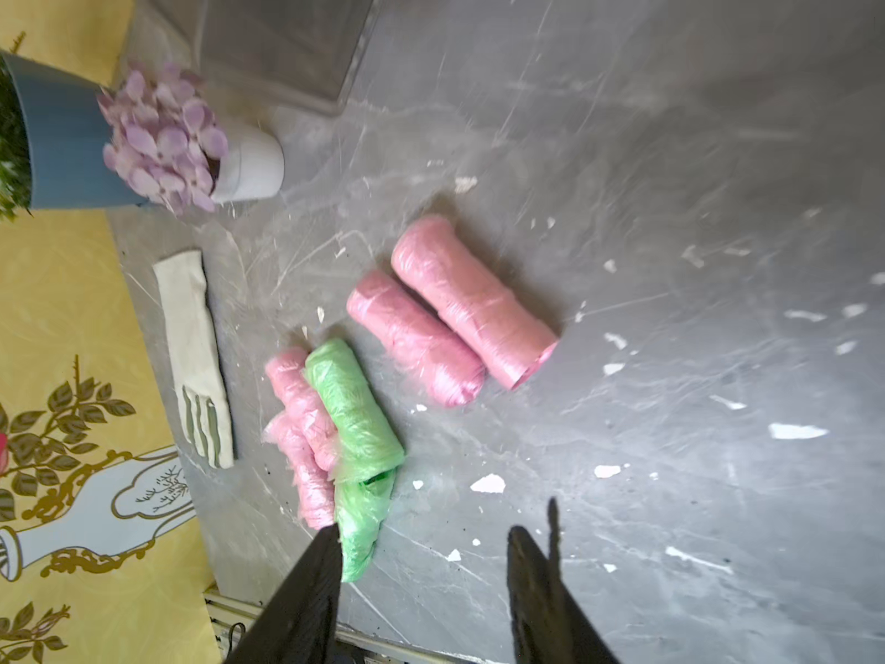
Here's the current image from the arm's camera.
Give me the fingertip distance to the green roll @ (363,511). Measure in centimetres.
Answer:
Straight-line range from the fingertips to the green roll @ (363,511): 19.3 centimetres.
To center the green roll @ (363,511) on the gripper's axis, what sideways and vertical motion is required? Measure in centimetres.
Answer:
The sideways and vertical offset from the gripper's axis to the green roll @ (363,511) is 3.8 centimetres to the left and 14.1 centimetres down.
